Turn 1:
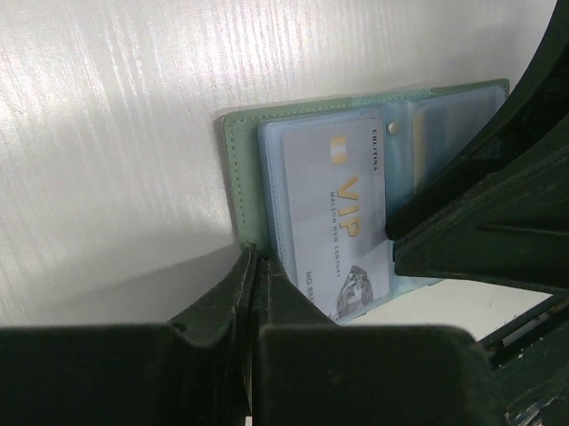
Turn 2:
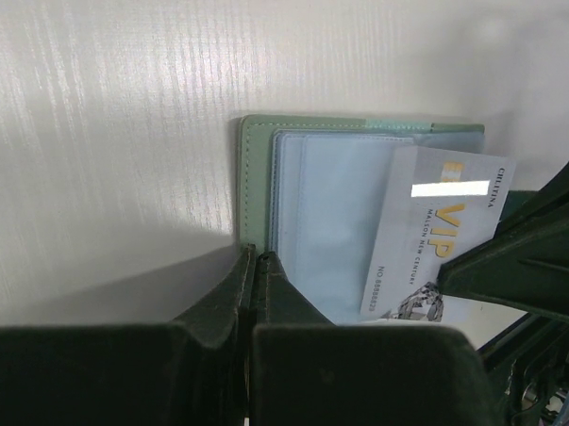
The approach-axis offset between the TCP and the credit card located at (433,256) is 14mm.
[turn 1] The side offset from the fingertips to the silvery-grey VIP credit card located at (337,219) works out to 31mm right.
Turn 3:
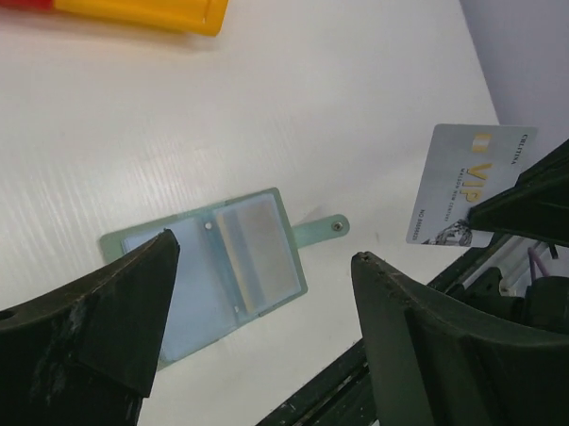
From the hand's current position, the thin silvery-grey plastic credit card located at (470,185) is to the right.
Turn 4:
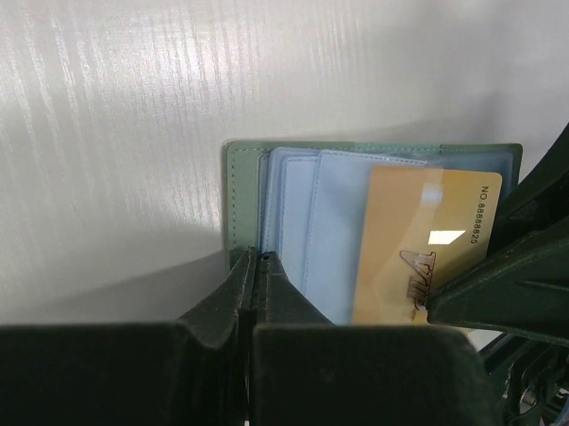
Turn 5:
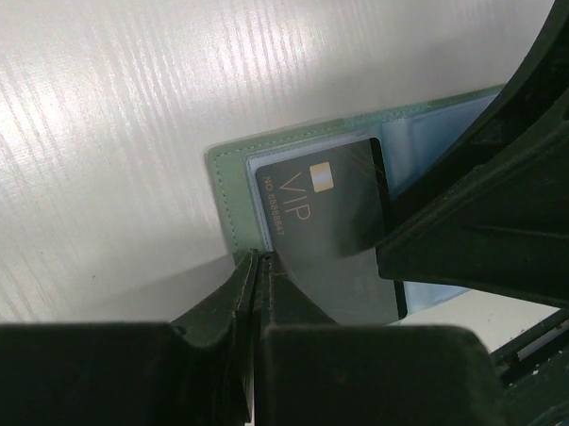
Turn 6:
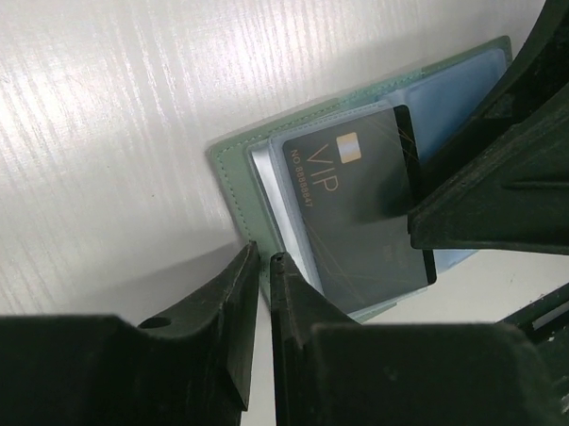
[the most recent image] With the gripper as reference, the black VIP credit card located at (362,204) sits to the right.
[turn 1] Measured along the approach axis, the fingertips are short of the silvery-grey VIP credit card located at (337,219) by 18mm.
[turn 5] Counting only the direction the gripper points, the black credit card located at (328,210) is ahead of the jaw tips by 21mm.
